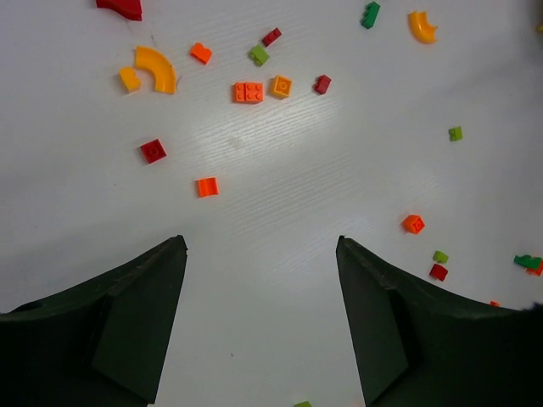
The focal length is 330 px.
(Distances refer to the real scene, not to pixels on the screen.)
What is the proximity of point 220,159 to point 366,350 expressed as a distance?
0.229m

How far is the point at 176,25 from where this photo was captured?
27.9 cm

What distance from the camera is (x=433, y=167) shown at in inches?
15.60

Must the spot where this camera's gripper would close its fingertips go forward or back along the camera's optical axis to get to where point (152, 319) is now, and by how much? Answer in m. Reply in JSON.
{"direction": "back", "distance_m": 0.039}

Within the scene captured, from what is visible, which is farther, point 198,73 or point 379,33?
point 379,33

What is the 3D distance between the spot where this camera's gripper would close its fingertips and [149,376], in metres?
0.066

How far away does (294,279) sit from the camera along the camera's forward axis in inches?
13.52

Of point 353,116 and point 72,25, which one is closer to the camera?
point 72,25

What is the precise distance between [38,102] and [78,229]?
0.332 feet

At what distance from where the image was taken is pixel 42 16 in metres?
0.245

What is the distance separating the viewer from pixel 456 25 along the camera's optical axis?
38.9 centimetres

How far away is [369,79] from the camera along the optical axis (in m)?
0.353

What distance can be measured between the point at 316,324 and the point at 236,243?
130 mm

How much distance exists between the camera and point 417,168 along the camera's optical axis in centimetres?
38.8

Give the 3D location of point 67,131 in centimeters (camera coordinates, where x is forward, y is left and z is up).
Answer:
(25.8, 16.2, 5.7)

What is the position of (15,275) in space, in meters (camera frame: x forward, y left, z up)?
(0.254, 0.200, -0.056)

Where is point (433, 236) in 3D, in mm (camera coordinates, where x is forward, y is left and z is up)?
(407, -195, -41)

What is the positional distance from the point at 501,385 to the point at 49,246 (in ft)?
0.984

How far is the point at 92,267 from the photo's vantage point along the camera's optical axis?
27.3cm

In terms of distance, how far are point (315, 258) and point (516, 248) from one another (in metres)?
0.323

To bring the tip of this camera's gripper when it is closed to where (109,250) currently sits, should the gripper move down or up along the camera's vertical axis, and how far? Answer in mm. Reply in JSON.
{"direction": "down", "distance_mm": 21}

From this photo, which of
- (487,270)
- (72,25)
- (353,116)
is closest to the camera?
(72,25)

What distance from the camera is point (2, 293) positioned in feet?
0.828

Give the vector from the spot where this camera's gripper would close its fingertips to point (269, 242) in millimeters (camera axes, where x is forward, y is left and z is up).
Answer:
(180, -1, -19)

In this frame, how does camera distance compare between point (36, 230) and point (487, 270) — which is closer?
point (36, 230)

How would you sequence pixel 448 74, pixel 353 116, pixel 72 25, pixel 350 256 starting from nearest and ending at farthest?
1. pixel 350 256
2. pixel 72 25
3. pixel 353 116
4. pixel 448 74

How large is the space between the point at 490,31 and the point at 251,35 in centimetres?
31.5
